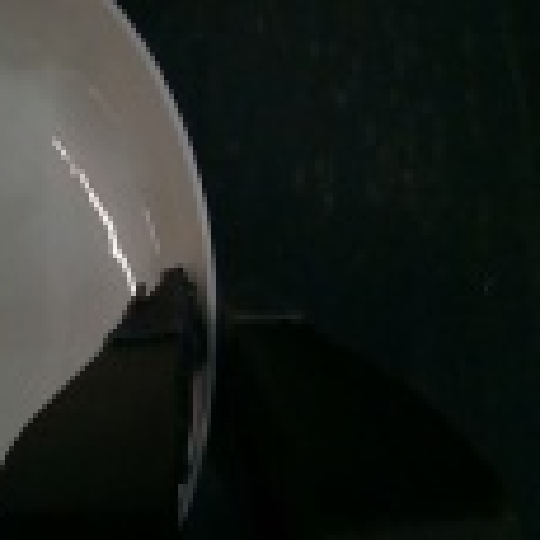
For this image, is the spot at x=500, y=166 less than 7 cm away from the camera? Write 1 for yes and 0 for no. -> 0
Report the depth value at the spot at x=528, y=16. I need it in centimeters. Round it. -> approx. 17 cm
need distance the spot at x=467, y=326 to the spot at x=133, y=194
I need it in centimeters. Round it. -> approx. 7 cm
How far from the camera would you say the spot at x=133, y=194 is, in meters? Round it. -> approx. 0.15 m
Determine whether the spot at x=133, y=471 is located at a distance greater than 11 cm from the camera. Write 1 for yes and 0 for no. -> 0
